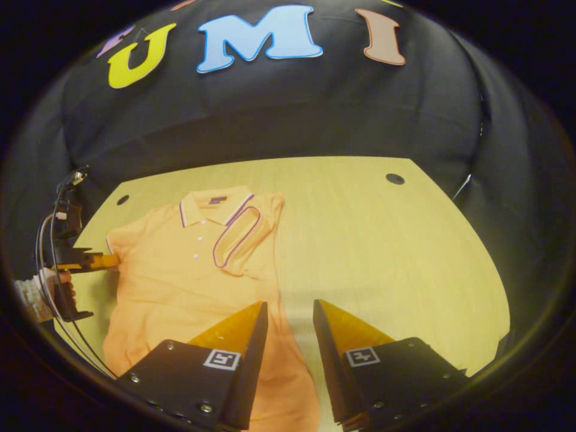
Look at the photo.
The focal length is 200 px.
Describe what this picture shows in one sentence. An orange polo shirt lies on a light wooden table between grippers, with a black curtain and big colourful letters behind it.
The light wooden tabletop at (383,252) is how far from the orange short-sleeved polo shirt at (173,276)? 14.0 inches
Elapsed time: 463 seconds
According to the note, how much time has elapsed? 463 seconds
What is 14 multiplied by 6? 14 multiplied by 6 is 84.
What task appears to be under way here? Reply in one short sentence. A shirt is being folded.
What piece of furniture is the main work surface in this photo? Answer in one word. Table
